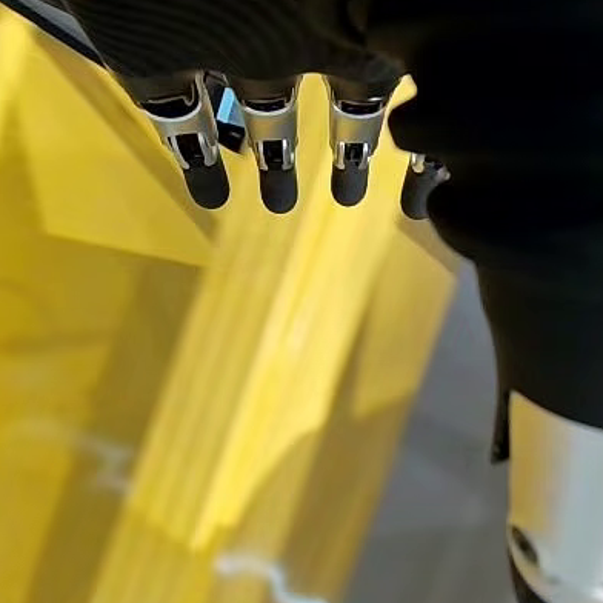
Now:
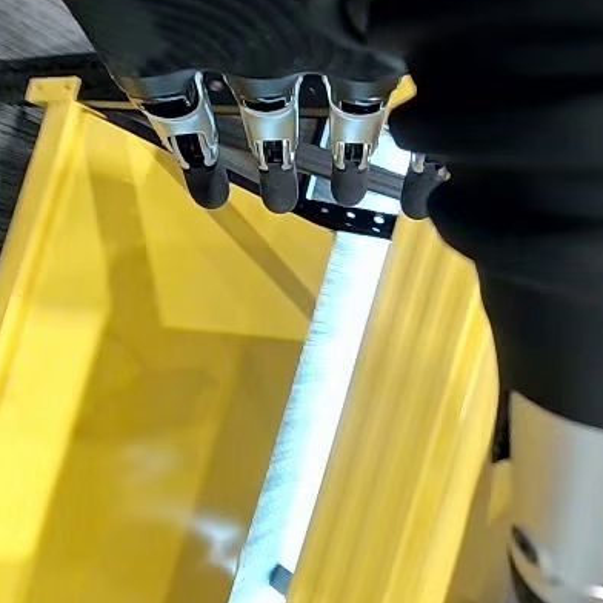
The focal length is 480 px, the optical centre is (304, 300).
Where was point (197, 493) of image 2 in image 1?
[87, 414]
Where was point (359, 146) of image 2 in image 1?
on the gripper
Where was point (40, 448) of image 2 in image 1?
out of view
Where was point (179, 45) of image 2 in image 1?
on the gripper
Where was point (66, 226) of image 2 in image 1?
out of view
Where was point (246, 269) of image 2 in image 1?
[144, 183]
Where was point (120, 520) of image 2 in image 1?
out of view
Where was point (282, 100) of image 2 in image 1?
on the gripper
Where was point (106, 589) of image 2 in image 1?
out of view
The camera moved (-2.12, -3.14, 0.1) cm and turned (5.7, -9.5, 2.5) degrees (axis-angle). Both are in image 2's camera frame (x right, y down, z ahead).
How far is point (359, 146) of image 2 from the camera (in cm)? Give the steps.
Same point in image 1: it moves with the camera, so can't triangulate
Estimated depth ≈ 15.6 cm
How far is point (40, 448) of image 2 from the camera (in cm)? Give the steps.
Same point in image 1: out of view, so can't triangulate
Estimated depth ≈ 37.8 cm
